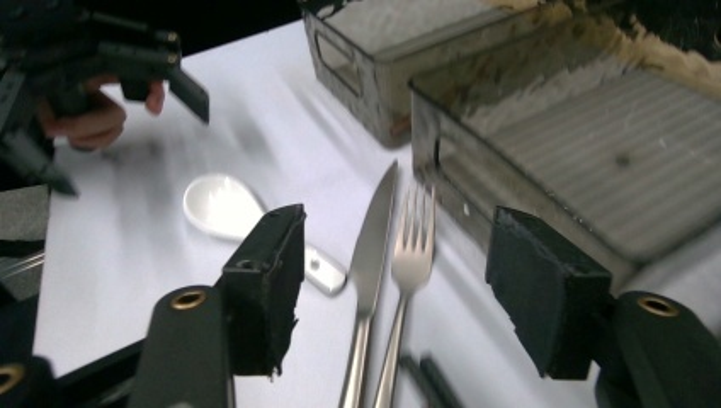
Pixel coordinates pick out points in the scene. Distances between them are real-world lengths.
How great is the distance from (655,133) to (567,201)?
102 millimetres

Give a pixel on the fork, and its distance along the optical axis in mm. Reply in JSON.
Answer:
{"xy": [410, 262], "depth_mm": 221}

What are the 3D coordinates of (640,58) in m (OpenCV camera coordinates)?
(0.248, -0.129, 0.324)

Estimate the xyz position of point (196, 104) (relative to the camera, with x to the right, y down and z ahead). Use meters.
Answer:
(-0.118, -0.072, 0.264)

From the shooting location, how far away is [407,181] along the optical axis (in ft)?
0.882

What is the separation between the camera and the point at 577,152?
268mm

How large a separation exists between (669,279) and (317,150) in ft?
0.805

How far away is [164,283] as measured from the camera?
0.786ft

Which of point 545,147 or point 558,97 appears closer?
point 545,147

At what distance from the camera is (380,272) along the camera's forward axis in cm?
21.8

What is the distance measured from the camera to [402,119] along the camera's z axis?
0.277 metres

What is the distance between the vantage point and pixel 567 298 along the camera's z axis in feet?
0.225

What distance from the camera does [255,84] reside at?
39.5cm

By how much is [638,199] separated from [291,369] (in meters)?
0.235

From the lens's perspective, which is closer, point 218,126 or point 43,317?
point 43,317

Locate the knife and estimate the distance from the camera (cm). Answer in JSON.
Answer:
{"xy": [366, 255], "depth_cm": 22.9}

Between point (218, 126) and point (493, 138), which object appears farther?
point (218, 126)

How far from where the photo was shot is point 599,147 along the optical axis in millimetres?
269

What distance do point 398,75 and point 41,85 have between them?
0.739 ft
